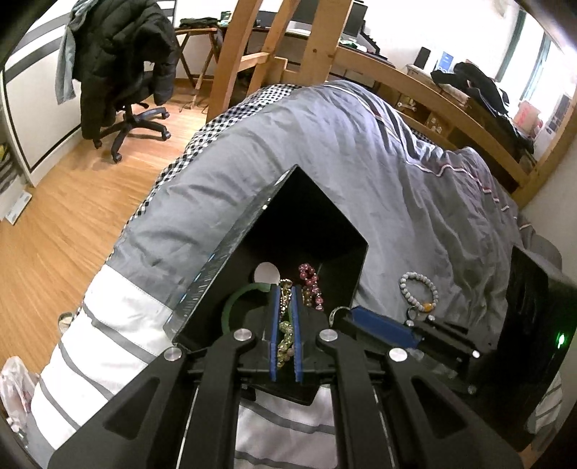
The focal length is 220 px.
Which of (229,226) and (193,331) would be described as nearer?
(193,331)

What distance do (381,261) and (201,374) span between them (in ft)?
0.879

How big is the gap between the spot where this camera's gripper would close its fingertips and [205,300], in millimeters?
83

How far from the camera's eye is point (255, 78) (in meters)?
0.609

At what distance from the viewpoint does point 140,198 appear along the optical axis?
91.4 centimetres

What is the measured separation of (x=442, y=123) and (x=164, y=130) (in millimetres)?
1546

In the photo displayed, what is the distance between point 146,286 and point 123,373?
76mm

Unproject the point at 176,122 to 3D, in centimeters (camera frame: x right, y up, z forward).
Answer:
(-80.1, 85.3, 130.9)

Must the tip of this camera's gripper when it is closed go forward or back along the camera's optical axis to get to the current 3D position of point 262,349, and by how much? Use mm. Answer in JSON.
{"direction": "back", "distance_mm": 57}

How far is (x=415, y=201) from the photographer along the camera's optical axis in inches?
14.14

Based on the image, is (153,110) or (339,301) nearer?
(339,301)

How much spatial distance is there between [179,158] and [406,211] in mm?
447

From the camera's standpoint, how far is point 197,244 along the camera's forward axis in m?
0.188

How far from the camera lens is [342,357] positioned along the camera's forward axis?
0.215 feet

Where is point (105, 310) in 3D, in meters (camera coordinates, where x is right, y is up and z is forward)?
(-0.146, -0.056, 0.129)

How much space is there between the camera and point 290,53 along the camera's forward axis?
1.370 metres

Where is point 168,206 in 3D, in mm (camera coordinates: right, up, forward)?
(-112, 32, 188)

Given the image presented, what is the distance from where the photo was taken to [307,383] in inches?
2.60

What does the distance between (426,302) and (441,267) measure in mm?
80

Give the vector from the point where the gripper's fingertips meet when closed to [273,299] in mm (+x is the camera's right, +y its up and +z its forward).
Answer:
(-6, 7, -28)

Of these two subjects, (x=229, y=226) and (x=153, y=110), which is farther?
(x=153, y=110)

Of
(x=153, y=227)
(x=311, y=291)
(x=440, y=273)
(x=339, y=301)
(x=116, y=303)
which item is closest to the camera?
(x=116, y=303)

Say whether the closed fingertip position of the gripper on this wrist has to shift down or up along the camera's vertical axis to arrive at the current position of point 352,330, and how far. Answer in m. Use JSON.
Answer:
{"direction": "down", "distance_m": 0.027}

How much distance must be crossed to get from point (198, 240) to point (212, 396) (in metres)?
0.159

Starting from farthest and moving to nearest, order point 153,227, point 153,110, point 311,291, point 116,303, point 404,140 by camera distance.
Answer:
point 153,110 → point 404,140 → point 311,291 → point 153,227 → point 116,303

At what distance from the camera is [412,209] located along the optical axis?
1.159 ft

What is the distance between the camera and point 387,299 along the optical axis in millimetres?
252
